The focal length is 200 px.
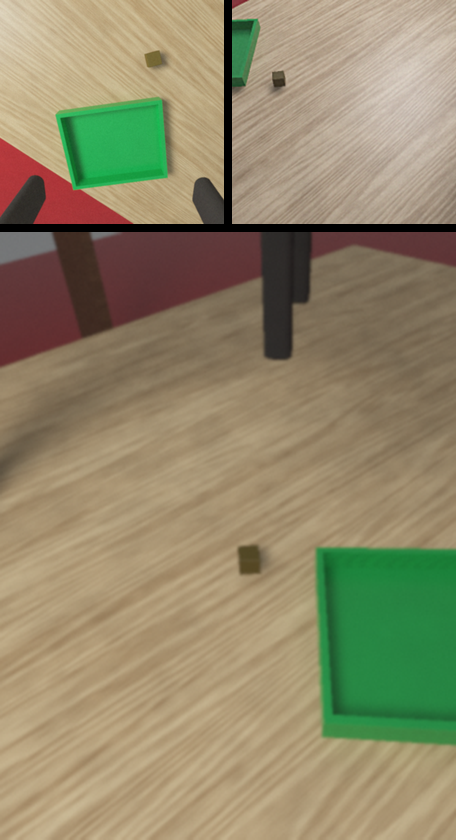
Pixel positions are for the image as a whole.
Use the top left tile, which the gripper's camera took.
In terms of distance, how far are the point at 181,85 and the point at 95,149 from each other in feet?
0.693

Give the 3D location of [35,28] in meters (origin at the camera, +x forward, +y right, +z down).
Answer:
(0.345, -0.133, -0.145)

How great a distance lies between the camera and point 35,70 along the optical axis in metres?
0.366

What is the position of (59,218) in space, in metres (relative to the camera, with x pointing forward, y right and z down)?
(1.324, -0.349, 0.707)

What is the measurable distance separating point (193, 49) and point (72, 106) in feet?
0.812

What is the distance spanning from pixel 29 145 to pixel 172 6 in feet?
1.233

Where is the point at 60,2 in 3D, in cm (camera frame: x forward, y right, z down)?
(33.3, -8.6, -18.3)

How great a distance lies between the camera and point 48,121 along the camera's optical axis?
393mm

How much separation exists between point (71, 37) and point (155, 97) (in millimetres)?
187

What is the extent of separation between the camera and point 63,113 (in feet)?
1.182

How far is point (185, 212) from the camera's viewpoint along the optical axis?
17.87 inches

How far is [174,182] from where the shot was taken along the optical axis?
431 mm

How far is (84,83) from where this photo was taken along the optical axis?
37.2 cm

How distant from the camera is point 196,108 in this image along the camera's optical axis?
0.383m

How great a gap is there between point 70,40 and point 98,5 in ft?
0.249

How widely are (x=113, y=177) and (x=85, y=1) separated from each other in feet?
1.105

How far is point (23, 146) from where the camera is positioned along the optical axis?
0.410 metres

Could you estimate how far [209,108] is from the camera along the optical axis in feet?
1.254
